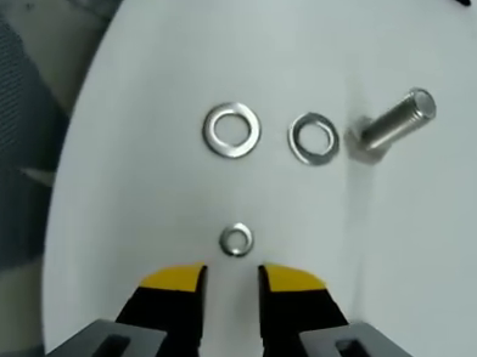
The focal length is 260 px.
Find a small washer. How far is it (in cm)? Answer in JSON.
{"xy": [307, 157], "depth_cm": 15.4}
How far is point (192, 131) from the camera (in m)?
0.157
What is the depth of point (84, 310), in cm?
12.1
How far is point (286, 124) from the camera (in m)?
0.161
